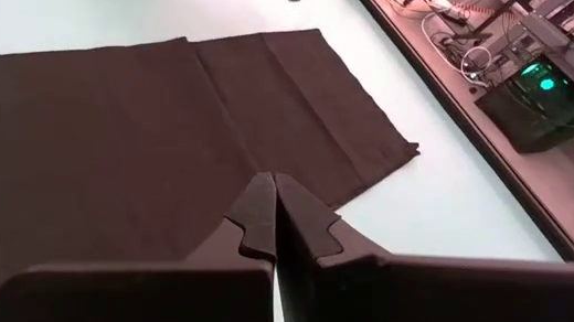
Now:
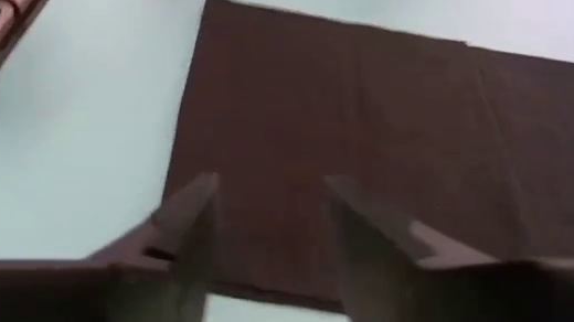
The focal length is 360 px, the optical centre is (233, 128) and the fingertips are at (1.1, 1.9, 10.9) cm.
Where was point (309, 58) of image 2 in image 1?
[58, 96]
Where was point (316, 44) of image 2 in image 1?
[60, 80]
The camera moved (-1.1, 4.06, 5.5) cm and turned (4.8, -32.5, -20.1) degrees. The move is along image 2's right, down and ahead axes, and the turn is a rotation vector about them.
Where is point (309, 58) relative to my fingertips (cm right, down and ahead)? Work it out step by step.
In image 1: (58, 96)
Lens distortion: small
With the camera's turn undone = (58, 96) rotated by (-4.8, 32.5, 20.1) degrees = (285, 109)
Shift in y = 109 − 58 = 51 px
Pixels from centre = 109 − 128 = -19 px
Depth = (focal length × move down − pixels from centre × move ahead) ÷ shift = (360 × 4.06 − (-19) × 5.5) ÷ 51 = (1461.6 − (-104.5)) ÷ 51 = 1566.1 ÷ 51 = 30.7 cm
Right of the camera = (x − centre x) × depth ÷ focal length = (309 − 233) × 30.7 ÷ 360 = 6.5 cm
Down from the camera = (y − centre y) × depth ÷ focal length = (58 − 128) × 30.7 ÷ 360 = -6.0 cm
Offset = (right, down, depth) − fingertips = (6.5, -6.0, 30.7) − (1.1, 1.9, 10.9) = (5.4, -7.9, 19.8) cm
If I closed now, would that point be between the fingertips? no
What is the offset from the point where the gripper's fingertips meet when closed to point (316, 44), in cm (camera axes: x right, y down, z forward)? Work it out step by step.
In image 1: (60, 80)
Lens distortion: small
With the camera's turn undone = (60, 80) rotated by (-4.8, 32.5, 20.1) degrees = (292, 96)
Shift in y = 96 − 44 = 52 px
Pixels from centre = 96 − 128 = -32 px
Depth = (focal length × move down − pixels from centre × move ahead) ÷ shift = (360 × 4.06 − (-32) × 5.5) ÷ 52 = (1461.6 − (-176)) ÷ 52 = 1637.6 ÷ 52 = 31.5 cm
Right of the camera = (x − centre x) × depth ÷ focal length = (316 − 233) × 31.5 ÷ 360 = 7.3 cm
Down from the camera = (y − centre y) × depth ÷ focal length = (44 − 128) × 31.5 ÷ 360 = -7.3 cm
Offset = (right, down, depth) − fingertips = (7.3, -7.3, 31.5) − (1.1, 1.9, 10.9) = (6.2, -9.2, 20.6) cm
If I closed now, would that point be between the fingertips? no
